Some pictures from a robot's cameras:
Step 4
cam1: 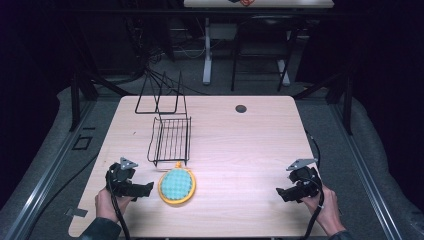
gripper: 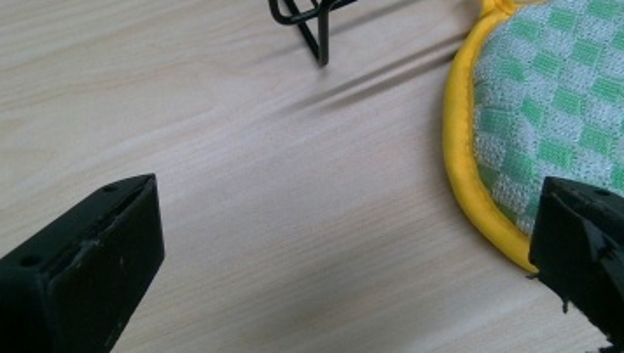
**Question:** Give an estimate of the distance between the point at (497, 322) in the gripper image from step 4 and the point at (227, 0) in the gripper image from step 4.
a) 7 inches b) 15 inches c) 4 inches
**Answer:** a

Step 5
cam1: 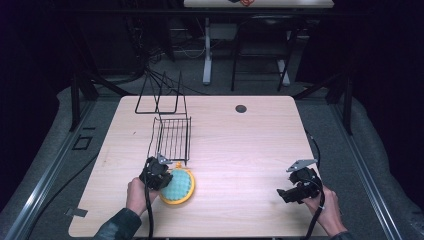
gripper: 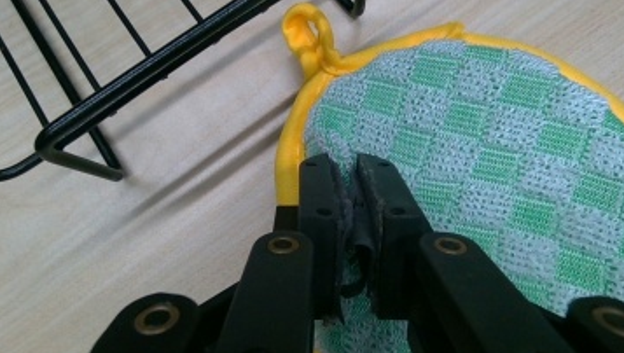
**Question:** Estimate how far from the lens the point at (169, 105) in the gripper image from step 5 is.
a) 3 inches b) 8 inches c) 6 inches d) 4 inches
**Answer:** c

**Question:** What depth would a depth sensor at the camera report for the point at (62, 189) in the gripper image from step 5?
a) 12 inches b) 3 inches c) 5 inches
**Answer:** c

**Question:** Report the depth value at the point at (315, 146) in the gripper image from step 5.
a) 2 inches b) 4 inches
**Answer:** b

